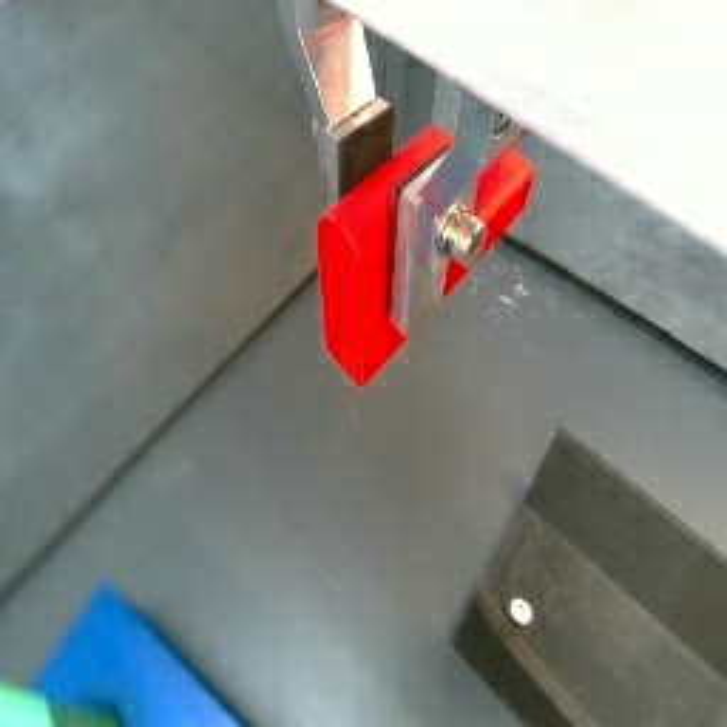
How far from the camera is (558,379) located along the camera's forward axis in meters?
0.314

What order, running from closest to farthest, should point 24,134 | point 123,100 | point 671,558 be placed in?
point 671,558
point 24,134
point 123,100

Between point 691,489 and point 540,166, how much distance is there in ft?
0.670

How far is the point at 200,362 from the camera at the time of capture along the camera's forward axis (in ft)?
1.045

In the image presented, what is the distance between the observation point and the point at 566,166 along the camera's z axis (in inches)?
13.55

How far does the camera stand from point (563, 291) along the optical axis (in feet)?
1.147

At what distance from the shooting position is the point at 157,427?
30.4 centimetres

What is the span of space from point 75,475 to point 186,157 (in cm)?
17.5

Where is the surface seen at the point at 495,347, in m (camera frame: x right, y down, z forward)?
(0.104, -0.010, 0.329)

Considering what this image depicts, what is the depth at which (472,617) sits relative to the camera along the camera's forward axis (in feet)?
0.638

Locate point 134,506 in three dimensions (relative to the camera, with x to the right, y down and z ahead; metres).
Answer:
(-0.143, 0.069, 0.288)

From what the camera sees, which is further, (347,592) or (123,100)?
(123,100)

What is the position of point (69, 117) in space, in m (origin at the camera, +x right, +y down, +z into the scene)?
(-0.178, -0.116, 0.274)

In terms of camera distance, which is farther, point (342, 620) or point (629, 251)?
point (629, 251)

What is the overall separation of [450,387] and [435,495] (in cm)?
6.3

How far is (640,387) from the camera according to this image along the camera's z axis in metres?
0.307

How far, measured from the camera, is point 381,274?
0.448 feet

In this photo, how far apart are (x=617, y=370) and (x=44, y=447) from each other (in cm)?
38.2

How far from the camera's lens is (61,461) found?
275 millimetres

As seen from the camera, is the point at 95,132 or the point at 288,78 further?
the point at 288,78

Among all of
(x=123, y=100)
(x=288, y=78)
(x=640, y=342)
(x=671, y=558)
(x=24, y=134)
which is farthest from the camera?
(x=288, y=78)

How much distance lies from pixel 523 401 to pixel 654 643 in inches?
4.93

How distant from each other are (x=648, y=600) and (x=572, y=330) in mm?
150
